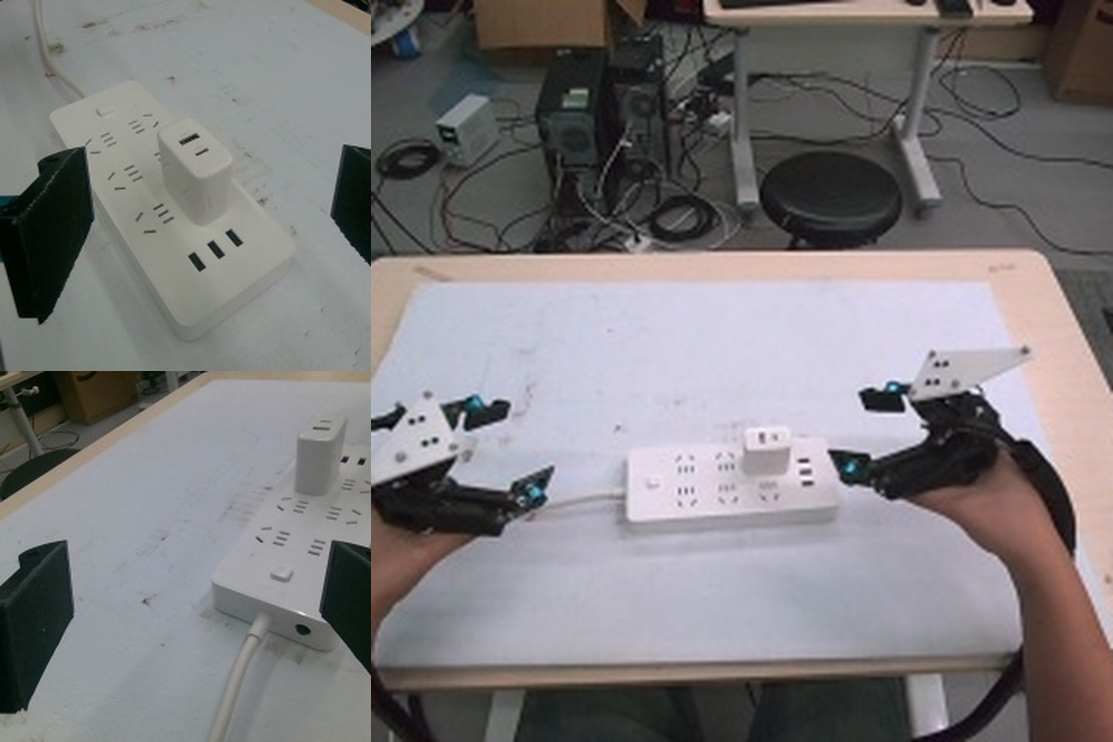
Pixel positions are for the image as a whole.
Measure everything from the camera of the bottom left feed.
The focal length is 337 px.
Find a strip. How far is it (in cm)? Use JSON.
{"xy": [311, 549], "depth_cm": 23.7}
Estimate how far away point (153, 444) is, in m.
0.482
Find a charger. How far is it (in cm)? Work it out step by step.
Position in the image: (320, 455)
Opposite edges: (311, 495), (324, 419)
Span in the image = sqrt((324 - 311)**2 + (495 - 419)**2) = 77 px
True span ~ 6.0 cm
Depth = focal length * true span / span in the image = 337 * 6.0 / 77 = 26.3 cm
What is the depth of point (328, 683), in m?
0.197
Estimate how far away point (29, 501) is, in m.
0.427
